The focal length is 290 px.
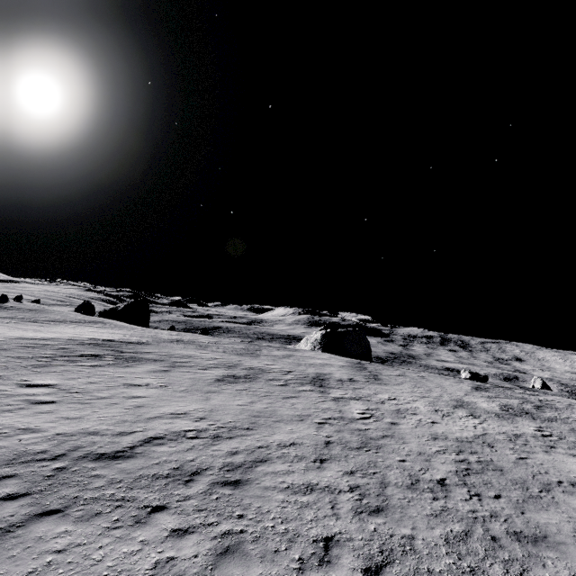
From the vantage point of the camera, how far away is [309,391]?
21.9 meters

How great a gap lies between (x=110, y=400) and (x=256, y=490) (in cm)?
995

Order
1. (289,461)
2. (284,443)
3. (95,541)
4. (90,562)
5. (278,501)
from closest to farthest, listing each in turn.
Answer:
(90,562) → (95,541) → (278,501) → (289,461) → (284,443)

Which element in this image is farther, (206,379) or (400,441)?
(206,379)

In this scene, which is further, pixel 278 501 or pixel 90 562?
pixel 278 501

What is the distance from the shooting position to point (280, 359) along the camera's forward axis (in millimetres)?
35281

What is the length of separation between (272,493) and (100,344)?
28.4 metres

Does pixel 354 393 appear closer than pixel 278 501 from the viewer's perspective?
No

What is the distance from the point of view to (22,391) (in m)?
13.9

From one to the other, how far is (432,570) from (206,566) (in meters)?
4.74

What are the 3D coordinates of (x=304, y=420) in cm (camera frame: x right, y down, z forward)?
(86, 685, 1487)

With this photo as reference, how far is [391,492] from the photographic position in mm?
9031

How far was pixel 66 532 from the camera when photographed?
5.91 m

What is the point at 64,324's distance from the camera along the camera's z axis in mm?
40781

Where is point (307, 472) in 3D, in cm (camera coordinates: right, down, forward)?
(65, 617, 965)

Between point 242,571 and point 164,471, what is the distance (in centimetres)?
420

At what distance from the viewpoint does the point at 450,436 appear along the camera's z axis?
605 inches

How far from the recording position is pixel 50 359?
2077 centimetres

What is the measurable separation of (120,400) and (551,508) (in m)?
17.6

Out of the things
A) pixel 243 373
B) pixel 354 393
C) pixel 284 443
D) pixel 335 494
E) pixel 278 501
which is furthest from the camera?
pixel 243 373

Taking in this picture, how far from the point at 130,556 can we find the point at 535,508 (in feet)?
38.1

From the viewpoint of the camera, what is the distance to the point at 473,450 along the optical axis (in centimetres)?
1366

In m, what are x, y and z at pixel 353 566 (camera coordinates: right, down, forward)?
(1.35, 5.78, 5.98)
